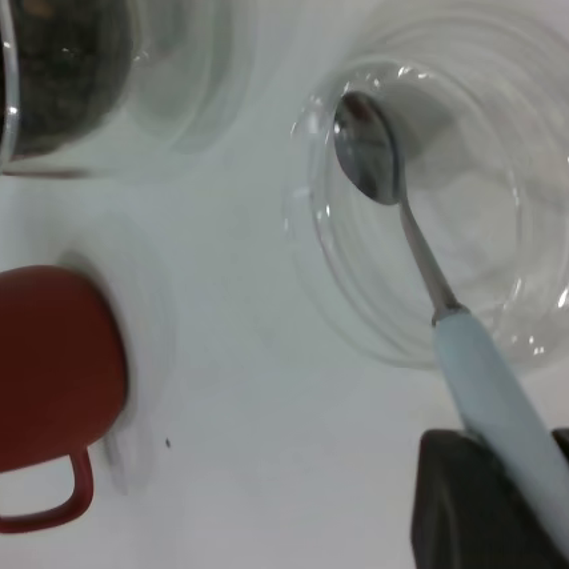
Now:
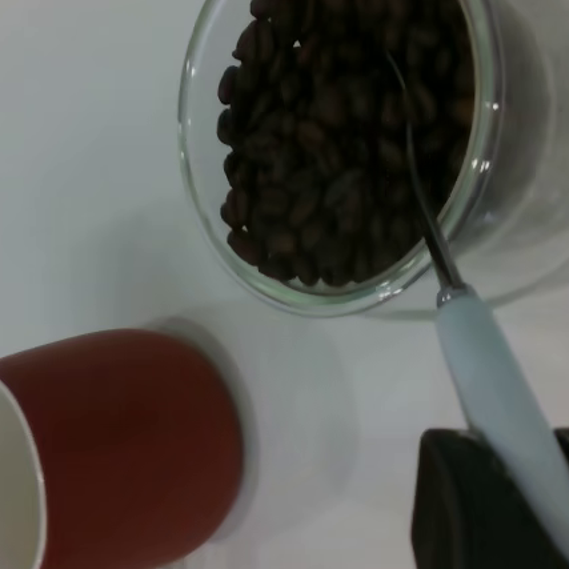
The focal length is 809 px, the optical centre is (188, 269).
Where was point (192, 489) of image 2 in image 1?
[74, 382]
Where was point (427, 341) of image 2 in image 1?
[189, 212]
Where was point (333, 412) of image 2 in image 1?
[160, 292]
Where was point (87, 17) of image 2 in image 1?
out of view
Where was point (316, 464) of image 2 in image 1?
[162, 339]
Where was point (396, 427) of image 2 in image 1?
[191, 288]
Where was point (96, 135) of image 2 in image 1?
out of view
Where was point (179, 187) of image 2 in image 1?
hidden
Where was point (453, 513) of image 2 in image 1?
on the gripper
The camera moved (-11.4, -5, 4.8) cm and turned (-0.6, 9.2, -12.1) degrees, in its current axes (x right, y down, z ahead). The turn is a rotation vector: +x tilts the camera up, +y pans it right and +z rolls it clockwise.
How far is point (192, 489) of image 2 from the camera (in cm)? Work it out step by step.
In image 1: (74, 382)
Lens distortion: small
With the camera's turn undone = (74, 382) rotated by (0.6, -9.2, 12.1) degrees = (-83, 336)
Parallax in x = -83 − 192 = -275 px
Pixels from centre = -83 − 188 = -271 px
Depth = (focal length × move right − pixels from centre × move ahead) / parallax = (809 × (-11.4) − (-271) × 4.8) / (-275) = (-9222.6 − (-1300.8)) / (-275) = -7921.8 / (-275) = 28.8 cm
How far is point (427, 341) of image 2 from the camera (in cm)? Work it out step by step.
In image 1: (189, 212)
Lens distortion: small
With the camera's turn undone = (189, 212) rotated by (0.6, -9.2, 12.1) degrees = (72, 191)
Parallax in x = 72 − 427 = -355 px
Pixels from centre = 72 − 188 = -116 px
Depth = (focal length × move right − pixels from centre × move ahead) / parallax = (809 × (-11.4) − (-116) × 4.8) / (-355) = (-9222.6 − (-556.8)) / (-355) = -8665.8 / (-355) = 24.4 cm
